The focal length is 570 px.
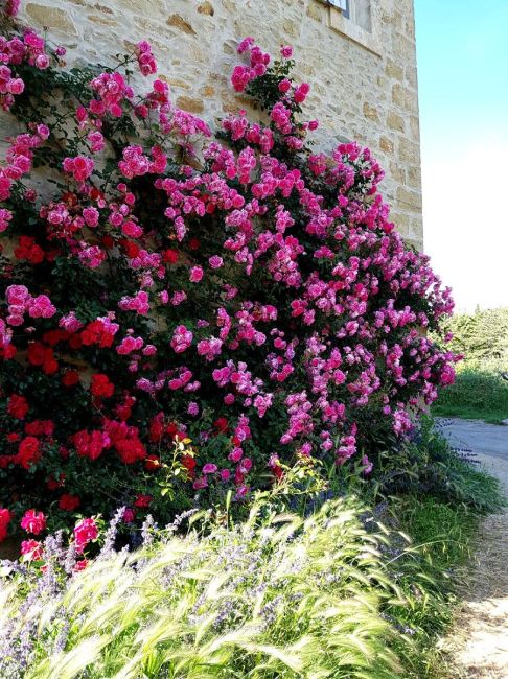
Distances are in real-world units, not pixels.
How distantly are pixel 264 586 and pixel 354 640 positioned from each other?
0.37 meters

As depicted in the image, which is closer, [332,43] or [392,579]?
[392,579]

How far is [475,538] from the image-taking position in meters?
3.82

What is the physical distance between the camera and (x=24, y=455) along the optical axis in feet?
8.90

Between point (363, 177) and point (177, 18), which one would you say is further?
point (363, 177)

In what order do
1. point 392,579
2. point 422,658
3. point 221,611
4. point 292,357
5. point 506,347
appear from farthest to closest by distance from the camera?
point 506,347 > point 292,357 > point 392,579 > point 422,658 > point 221,611

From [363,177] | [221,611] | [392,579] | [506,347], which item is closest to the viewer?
[221,611]

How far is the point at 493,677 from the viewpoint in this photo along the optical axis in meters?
2.26

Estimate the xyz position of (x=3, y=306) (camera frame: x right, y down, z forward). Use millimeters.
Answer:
(-1354, -178, 3109)

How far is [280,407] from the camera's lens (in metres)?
3.94

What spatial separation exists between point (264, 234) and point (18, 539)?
8.34ft

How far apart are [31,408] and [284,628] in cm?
180

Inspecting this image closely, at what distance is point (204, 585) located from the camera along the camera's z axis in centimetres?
198

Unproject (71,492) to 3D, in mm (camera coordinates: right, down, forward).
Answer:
(-900, 756, 2836)

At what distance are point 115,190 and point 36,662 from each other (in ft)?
9.60

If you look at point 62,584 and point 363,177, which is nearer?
point 62,584

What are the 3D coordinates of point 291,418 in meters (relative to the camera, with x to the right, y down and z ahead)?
(0.25, 0.52, 3.80)

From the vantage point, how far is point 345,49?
5750mm

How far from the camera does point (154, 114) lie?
158 inches

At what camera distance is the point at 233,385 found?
12.8 ft

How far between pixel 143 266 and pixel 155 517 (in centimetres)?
152

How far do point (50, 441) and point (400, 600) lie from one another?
6.04ft

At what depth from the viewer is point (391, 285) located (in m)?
5.30
